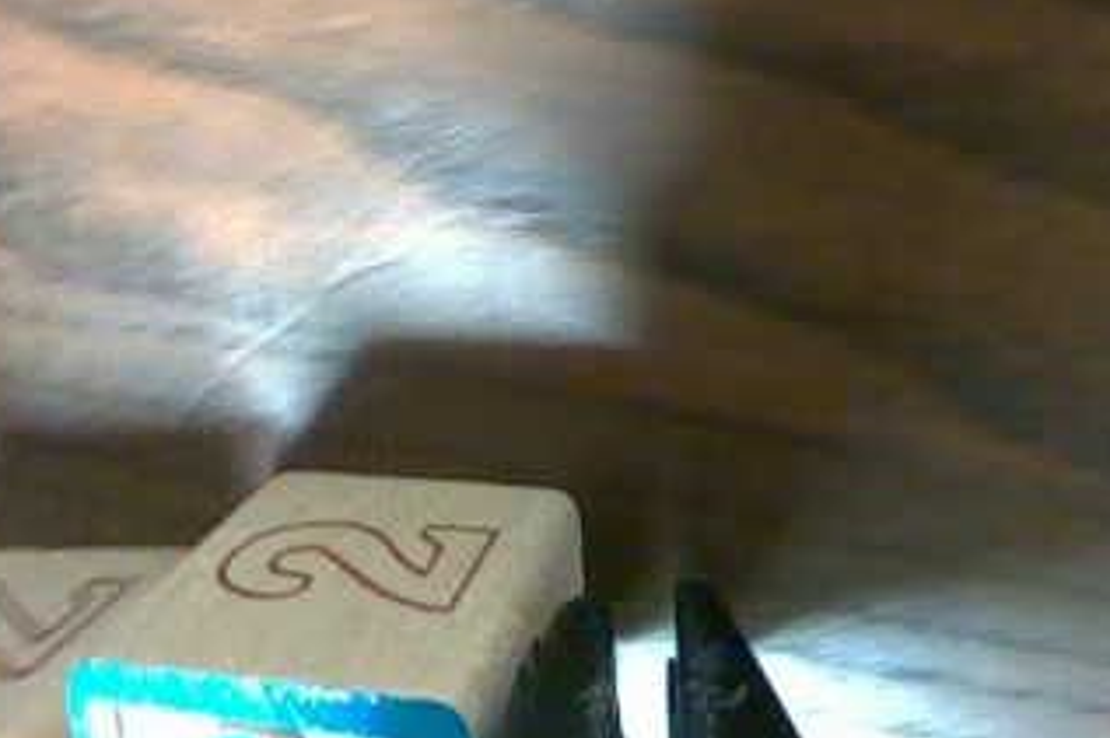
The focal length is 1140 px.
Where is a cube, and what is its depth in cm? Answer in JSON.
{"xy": [292, 687], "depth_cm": 7.5}
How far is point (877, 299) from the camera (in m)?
0.089
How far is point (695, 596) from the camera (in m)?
0.089
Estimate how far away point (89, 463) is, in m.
0.108
